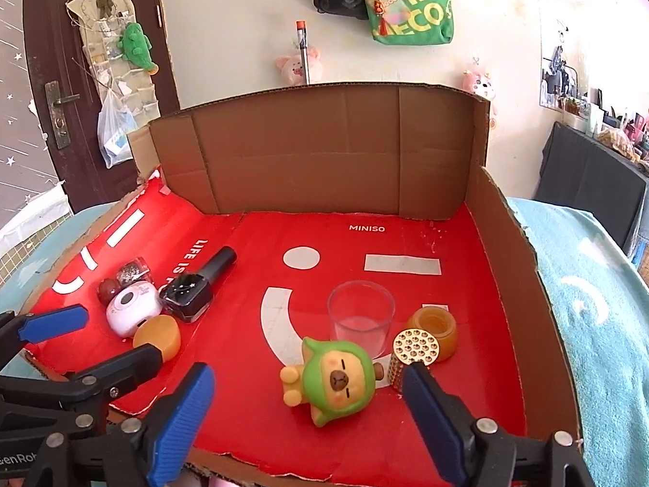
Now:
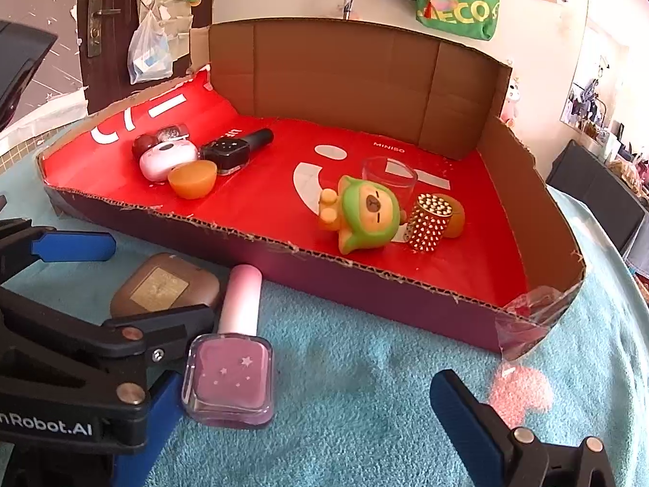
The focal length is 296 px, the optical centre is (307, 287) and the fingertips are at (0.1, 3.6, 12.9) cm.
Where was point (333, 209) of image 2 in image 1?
[297, 390]
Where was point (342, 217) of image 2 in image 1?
[307, 398]
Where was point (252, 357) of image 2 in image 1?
out of view
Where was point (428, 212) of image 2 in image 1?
[406, 364]
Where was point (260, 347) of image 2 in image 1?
out of view
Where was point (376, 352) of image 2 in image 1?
out of view
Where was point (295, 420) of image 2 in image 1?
out of view
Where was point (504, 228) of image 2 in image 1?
[504, 332]
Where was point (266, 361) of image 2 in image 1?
out of view
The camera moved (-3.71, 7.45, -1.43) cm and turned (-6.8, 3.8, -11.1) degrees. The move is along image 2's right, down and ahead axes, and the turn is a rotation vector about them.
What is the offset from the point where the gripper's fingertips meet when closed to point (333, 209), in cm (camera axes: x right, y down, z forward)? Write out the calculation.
In image 1: (297, 390)
Lens distortion: small
Without the rotation = (297, 390) rotated by (6.8, -3.8, 11.1) degrees = (262, 347)
Shift in y = 347 - 209 = 138 px
Pixels from centre = 347 - 287 = 60 px
Depth = (focal length * move down - pixels from centre * move ahead) / shift = (296 * 7.45 - 60 * (-1.43)) / 138 = (2205.2 - (-85.8)) / 138 = 2291 / 138 = 16.6 cm
Right of the camera: about 1.5 cm
Down from the camera: about -4.6 cm
Offset = (right, down, depth) - fingertips = (1.5, -4.6, 16.6) - (0.1, 3.6, 12.9) = (1.4, -8.2, 3.7) cm
Between the fingers? no
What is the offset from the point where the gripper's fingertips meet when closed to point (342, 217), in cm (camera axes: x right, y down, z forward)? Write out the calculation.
In image 1: (307, 398)
Lens distortion: small
Without the rotation = (307, 398) rotated by (6.8, -3.8, 11.1) degrees = (270, 356)
Shift in y = 356 - 217 = 139 px
Pixels from centre = 356 - 287 = 69 px
Depth = (focal length * move down - pixels from centre * move ahead) / shift = (296 * 7.45 - 69 * (-1.43)) / 139 = (2205.2 - (-98.67)) / 139 = 2303.87 / 139 = 16.6 cm
Right of the camera = (x - centre x) * depth / focal length = (342 - 307) * 16.6 / 296 = 2.0 cm
Down from the camera = (y - centre y) * depth / focal length = (217 - 287) * 16.6 / 296 = -3.9 cm
Offset = (right, down, depth) - fingertips = (2.0, -3.9, 16.6) - (0.1, 3.6, 12.9) = (1.9, -7.5, 3.7) cm
Between the fingers? no
